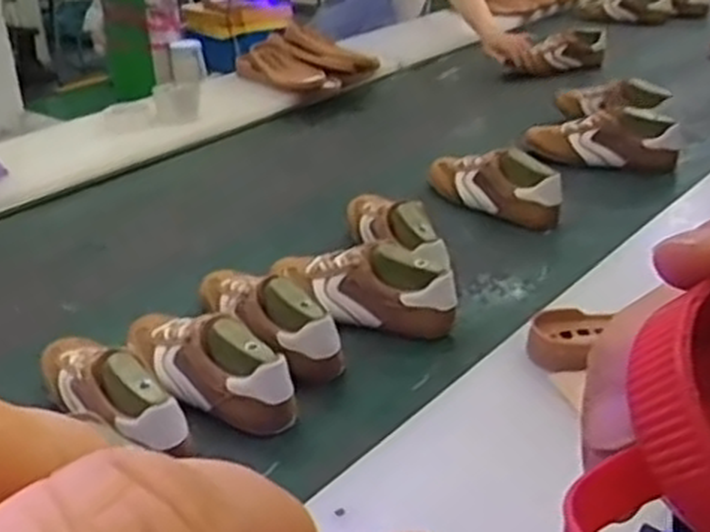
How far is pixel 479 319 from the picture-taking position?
1.063 meters

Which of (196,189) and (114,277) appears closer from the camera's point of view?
(114,277)

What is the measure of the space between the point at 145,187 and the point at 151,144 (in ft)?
0.737

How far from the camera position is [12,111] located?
1.691 meters

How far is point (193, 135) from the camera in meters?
1.752

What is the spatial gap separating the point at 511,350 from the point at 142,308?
0.578 m

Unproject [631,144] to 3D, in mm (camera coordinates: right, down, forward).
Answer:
(476, -210, 1482)

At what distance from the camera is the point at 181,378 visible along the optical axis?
3.055ft

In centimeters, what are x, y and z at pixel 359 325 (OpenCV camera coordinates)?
(0.5, 7.4, 107.1)

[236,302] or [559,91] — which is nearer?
[236,302]

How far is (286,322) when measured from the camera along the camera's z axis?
38.35 inches

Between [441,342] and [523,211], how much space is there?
391mm

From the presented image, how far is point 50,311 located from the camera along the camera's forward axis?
1161 millimetres

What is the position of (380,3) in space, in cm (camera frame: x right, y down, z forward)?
(8.0, -82.5, 268.6)

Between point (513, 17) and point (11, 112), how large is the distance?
5.491 ft

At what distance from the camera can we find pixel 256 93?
185.0 cm

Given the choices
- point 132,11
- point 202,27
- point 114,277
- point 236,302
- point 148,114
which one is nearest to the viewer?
point 236,302

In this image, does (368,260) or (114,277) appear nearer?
(368,260)

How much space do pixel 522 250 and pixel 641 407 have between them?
1205 mm

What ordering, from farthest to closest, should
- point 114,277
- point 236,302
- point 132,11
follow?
point 132,11
point 114,277
point 236,302

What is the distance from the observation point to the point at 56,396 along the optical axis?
941 millimetres

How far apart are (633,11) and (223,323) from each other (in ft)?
7.080

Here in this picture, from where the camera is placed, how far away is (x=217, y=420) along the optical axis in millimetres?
902
